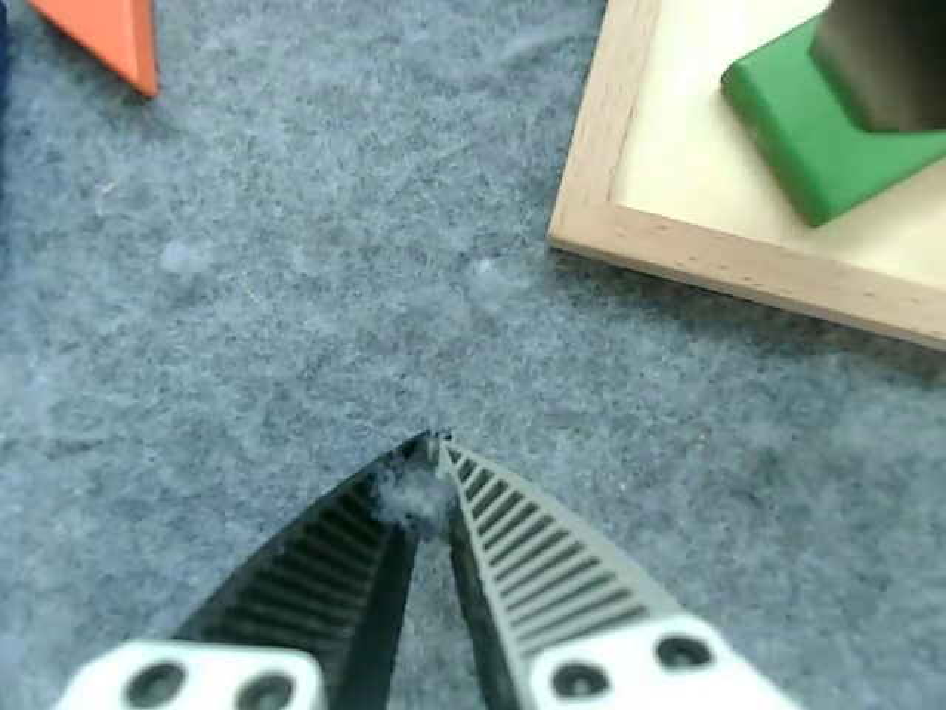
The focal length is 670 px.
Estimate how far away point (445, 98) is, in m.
0.137
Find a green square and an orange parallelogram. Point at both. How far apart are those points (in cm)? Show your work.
Green square: at (829, 163), depth ≈ 12.2 cm
Orange parallelogram: at (113, 28), depth ≈ 13.1 cm
Gap in the image plane ≈ 13.9 cm
Depth gap = 13.1 − 12.2 = 0.9 cm
Straight-line distance = √(gap in the image plane² + depth gap²) = √(13.9² + 0.9²) = 13.9 cm
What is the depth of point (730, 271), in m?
0.124
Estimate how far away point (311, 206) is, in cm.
13.7
